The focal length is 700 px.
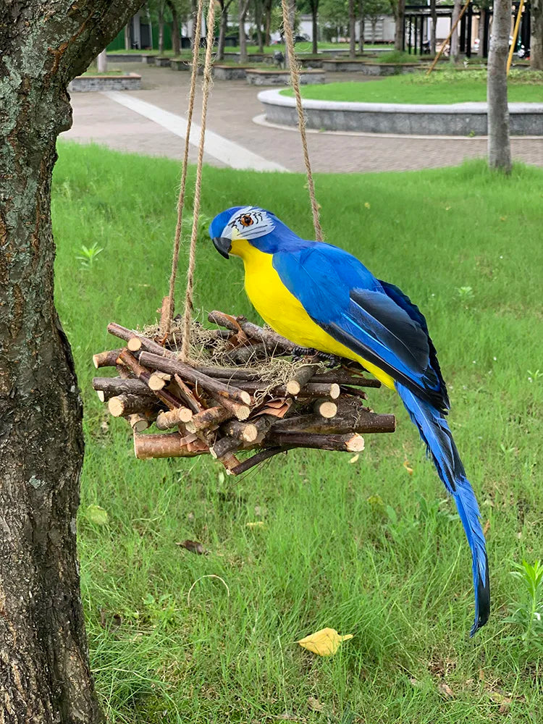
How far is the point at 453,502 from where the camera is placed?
11.2 feet

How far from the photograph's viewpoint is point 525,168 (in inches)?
372

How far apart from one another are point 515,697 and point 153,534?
160 centimetres

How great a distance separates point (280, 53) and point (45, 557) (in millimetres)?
30074

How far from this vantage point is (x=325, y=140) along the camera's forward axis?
48.9ft

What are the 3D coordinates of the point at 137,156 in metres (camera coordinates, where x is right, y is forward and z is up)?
(-1.80, 9.48, 2.78)

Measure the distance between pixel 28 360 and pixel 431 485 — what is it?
226 cm

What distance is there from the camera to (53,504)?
1.92 metres

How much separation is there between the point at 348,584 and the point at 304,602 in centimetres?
19

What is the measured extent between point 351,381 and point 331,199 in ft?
18.8

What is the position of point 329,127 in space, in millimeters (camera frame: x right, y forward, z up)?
(1349, 16266, 5421)

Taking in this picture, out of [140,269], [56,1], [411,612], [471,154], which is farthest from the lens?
[471,154]

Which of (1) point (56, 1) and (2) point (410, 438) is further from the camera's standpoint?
(2) point (410, 438)

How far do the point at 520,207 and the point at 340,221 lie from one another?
2430 millimetres

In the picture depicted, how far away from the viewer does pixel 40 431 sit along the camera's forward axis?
1835mm

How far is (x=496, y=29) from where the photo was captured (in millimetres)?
8359

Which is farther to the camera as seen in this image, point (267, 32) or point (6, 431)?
point (267, 32)

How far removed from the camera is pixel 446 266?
600 centimetres

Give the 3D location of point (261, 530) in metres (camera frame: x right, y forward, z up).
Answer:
(-0.04, 3.11, -0.74)

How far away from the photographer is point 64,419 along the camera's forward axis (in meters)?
1.89

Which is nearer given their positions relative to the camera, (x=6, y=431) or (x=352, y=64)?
(x=6, y=431)

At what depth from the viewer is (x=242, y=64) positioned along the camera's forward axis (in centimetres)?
3095

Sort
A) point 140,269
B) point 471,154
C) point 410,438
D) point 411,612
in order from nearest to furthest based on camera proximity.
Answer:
point 411,612 → point 410,438 → point 140,269 → point 471,154
